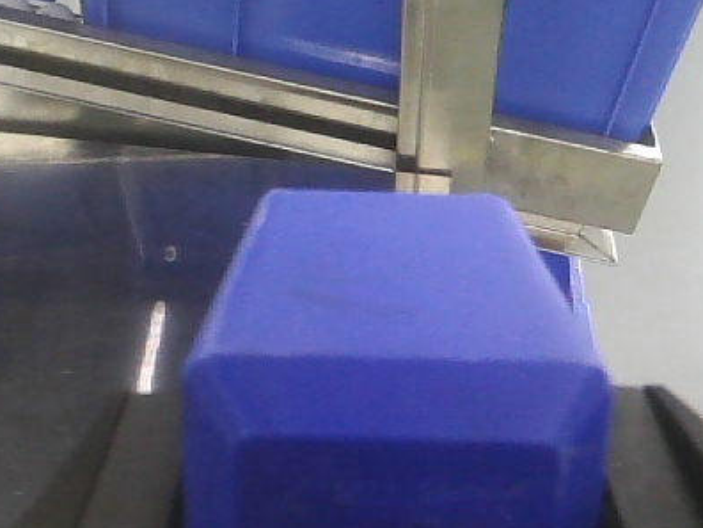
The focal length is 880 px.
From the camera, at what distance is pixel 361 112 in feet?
2.083

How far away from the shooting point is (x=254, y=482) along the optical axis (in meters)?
0.076

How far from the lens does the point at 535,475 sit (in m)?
0.076

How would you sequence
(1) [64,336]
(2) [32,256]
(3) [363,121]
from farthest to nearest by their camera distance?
1. (3) [363,121]
2. (2) [32,256]
3. (1) [64,336]

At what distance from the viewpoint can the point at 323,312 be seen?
85 millimetres

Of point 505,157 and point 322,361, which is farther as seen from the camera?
point 505,157

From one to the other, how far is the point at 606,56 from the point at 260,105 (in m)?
0.254

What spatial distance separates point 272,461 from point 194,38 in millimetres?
622

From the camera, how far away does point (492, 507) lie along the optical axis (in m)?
0.078

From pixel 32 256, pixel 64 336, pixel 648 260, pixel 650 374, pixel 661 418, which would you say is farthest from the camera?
pixel 648 260

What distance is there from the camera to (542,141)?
632 millimetres

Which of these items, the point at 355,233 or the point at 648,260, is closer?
the point at 355,233

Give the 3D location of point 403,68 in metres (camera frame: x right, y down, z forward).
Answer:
(0.035, -0.129, 0.574)

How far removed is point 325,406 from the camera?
2.97 inches

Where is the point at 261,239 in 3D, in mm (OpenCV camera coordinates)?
(-10, -3, 100)

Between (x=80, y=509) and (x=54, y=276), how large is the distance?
44.8 cm

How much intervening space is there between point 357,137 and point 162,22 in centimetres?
17.0

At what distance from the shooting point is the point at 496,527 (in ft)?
0.259

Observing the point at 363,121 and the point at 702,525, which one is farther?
the point at 363,121

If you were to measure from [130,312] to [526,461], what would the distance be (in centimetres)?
43.5

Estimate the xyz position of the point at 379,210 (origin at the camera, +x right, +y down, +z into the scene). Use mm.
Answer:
(3, -7, 108)

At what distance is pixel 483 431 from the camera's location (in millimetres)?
75

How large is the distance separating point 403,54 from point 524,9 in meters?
0.100
